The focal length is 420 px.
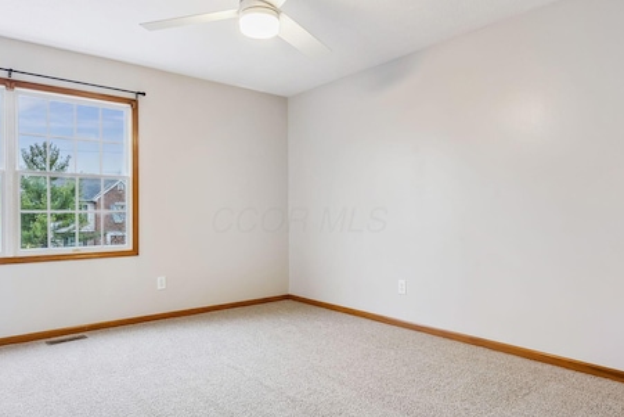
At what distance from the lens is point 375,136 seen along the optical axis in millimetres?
4269

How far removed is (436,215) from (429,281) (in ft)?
1.96

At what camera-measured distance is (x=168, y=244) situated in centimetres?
429

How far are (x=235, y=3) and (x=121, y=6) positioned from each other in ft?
2.62

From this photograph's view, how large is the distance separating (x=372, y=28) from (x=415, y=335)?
8.50 feet

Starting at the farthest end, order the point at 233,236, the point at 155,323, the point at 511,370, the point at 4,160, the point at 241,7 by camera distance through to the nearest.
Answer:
1. the point at 233,236
2. the point at 155,323
3. the point at 4,160
4. the point at 511,370
5. the point at 241,7

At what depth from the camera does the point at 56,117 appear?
3.74 metres

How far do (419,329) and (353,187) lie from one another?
1.56 metres

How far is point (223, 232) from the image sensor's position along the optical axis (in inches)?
186

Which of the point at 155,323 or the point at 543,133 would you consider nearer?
the point at 543,133

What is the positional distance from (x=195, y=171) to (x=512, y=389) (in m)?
3.46

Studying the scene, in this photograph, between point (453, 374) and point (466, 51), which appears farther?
point (466, 51)

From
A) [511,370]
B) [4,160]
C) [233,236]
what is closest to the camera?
[511,370]

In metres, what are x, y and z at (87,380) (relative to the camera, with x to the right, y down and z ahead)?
(-1.46, 1.12, 2.67)

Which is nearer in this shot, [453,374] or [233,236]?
[453,374]

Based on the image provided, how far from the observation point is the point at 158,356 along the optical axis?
3124mm

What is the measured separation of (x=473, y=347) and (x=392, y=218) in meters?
1.34

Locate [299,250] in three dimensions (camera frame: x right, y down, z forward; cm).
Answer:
(-16, 51, 515)

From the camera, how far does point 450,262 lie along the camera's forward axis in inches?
143

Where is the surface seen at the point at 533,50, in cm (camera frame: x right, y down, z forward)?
(160, -114, 314)

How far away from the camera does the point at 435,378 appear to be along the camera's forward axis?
9.01ft

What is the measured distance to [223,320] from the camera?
4188 mm

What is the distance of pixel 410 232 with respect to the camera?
3945 mm
